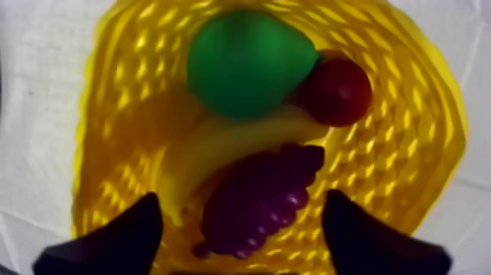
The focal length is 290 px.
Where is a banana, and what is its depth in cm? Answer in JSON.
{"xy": [219, 150], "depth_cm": 18.1}
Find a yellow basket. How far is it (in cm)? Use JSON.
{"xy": [420, 146], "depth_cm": 15.4}
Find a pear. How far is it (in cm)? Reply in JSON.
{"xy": [248, 62], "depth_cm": 14.3}
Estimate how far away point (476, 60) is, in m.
0.209
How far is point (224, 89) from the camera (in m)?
0.152
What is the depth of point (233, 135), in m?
0.179
